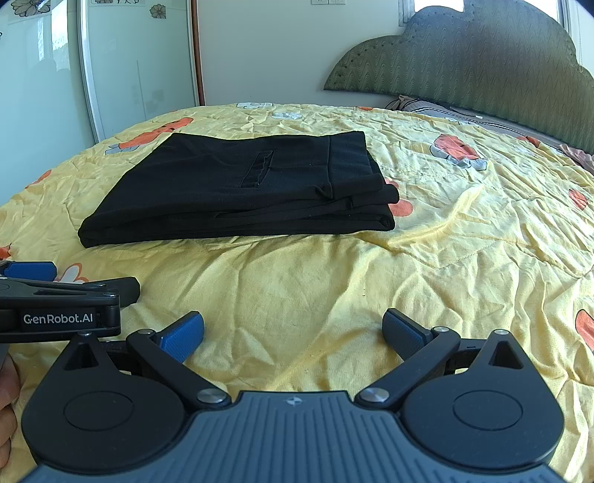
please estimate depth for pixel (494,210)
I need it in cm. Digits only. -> 23.7
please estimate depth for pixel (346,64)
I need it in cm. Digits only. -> 112.5
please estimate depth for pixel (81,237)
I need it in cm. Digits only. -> 20.1
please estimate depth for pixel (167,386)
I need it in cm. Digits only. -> 6.1
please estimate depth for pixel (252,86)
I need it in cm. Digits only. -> 135.1
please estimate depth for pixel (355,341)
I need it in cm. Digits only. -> 13.9
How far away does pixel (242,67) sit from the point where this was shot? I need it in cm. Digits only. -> 129.7
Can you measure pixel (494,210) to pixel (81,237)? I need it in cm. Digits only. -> 41.1
